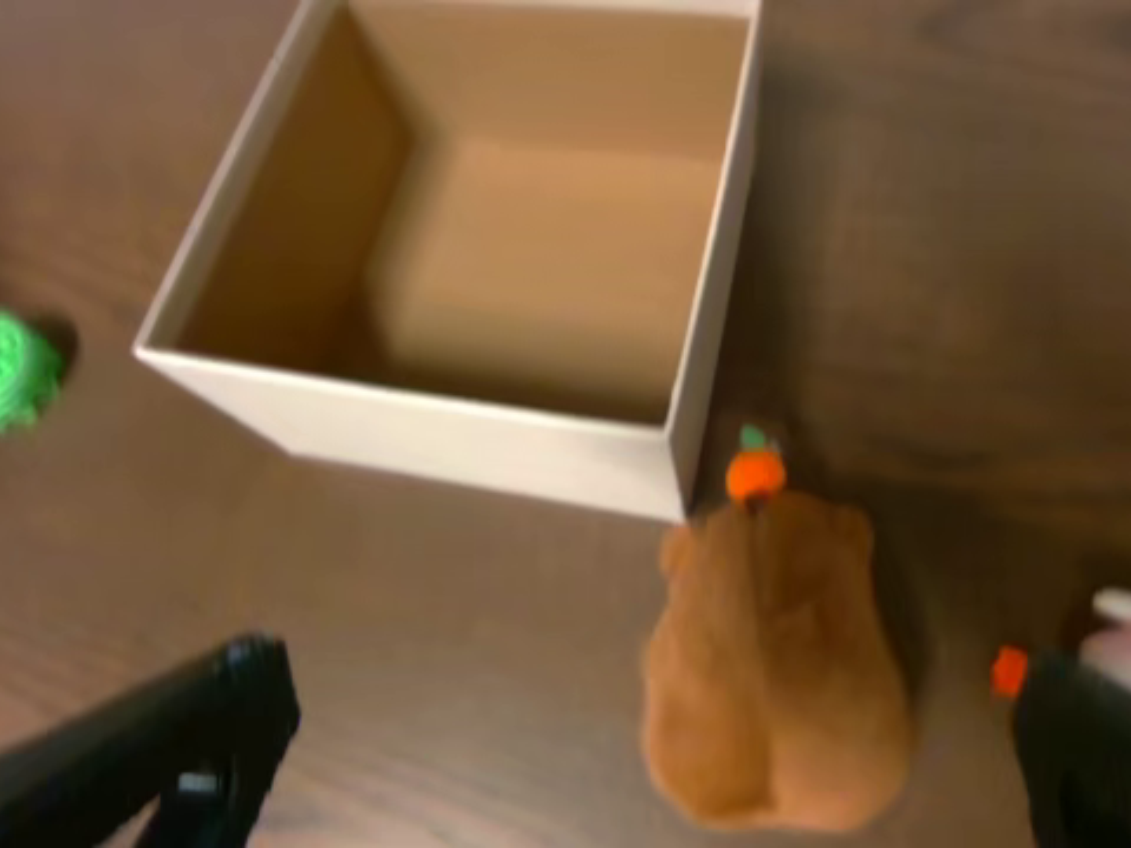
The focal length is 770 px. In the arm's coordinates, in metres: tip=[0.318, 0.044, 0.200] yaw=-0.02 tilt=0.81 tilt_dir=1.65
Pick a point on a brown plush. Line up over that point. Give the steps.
Brown plush: at (778, 729)
Where the gripper would land: (694, 715)
Gap right in the picture ≈ 0.023 m
Gap up in the picture ≈ -0.004 m
Picture right, in the arm's axes = (cos(yaw), sin(yaw)) = (cos(-0.02), sin(-0.02)) = (1.000, -0.020)
Picture up, in the arm's axes = (-sin(yaw), cos(yaw)) = (0.020, 1.000)
Move = gap right * picture right + gap up * picture up = 0.023 * (1.000, -0.020) + (-0.004) * (0.020, 1.000) = (0.023, -0.004) m
Target = tip + move = (0.318, 0.044) + (0.023, -0.004) = (0.341, 0.040) m
Distance to move = sqrt(0.023^2 + (-0.004)^2) = 0.023 m
Lined up before moving (within 0.02 m)? 0.023 >= 0.02, so no
